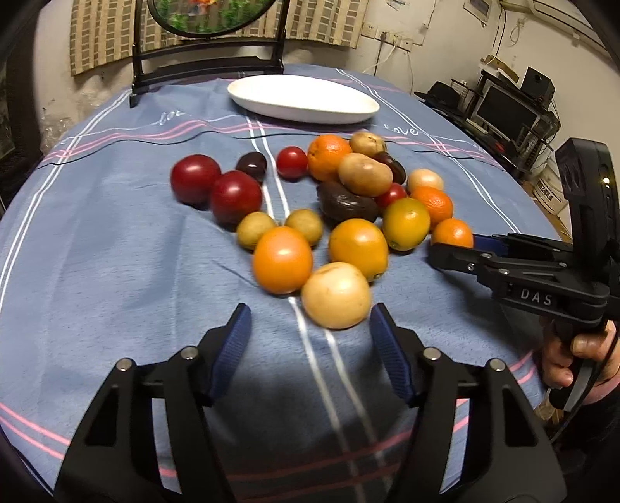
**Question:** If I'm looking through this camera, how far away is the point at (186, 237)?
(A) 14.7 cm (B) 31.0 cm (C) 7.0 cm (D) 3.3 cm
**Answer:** (A)

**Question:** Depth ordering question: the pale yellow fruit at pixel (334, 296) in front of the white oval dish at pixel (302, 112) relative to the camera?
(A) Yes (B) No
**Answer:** (A)

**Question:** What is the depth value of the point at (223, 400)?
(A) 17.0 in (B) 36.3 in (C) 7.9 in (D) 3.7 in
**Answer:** (D)

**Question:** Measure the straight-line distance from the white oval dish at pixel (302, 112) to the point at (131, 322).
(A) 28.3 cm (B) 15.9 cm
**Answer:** (A)

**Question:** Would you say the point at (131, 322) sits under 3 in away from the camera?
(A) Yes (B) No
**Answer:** (B)

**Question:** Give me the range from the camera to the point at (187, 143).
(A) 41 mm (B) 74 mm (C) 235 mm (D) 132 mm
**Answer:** (C)

